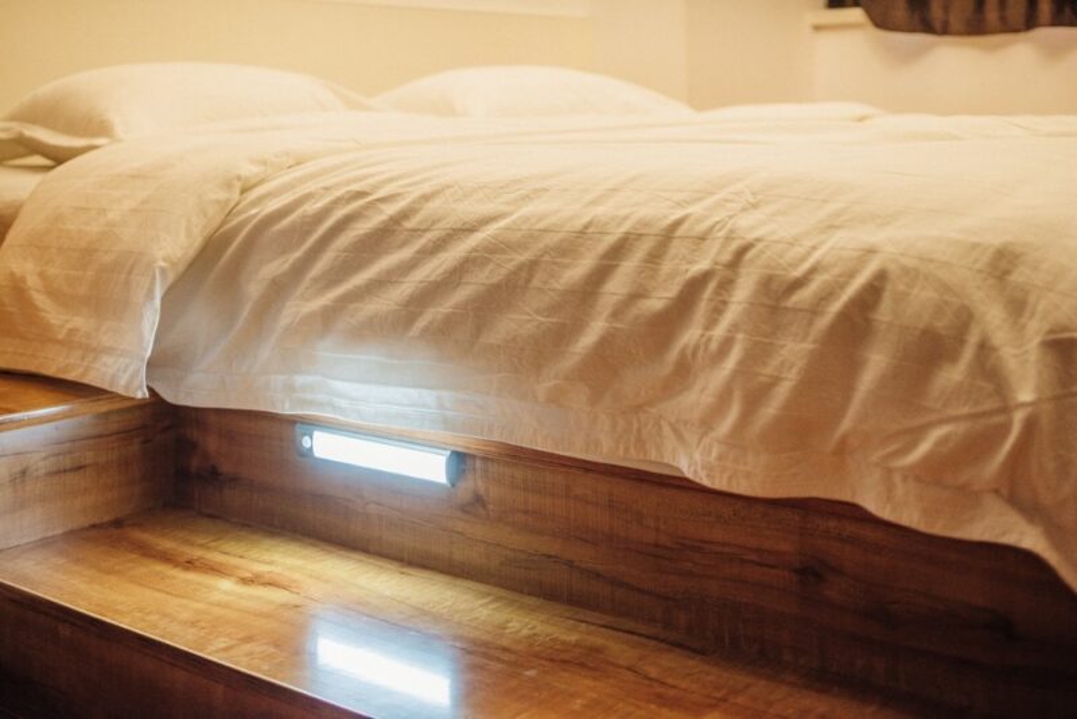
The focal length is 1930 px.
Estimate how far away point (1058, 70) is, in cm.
419.7
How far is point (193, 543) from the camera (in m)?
2.452
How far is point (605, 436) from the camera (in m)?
2.103
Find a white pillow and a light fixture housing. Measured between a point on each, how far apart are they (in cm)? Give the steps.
White pillow: at (525, 93), depth: about 360.0 cm
Light fixture housing: at (380, 454), depth: about 232.3 cm
Gap across the image: about 63.3 cm
Depth gap = 360.0 - 232.3 = 127.7 cm
Total distance = sqrt(gap across the image^2 + depth gap^2) = sqrt(63.3^2 + 127.7^2) = 142.5 cm
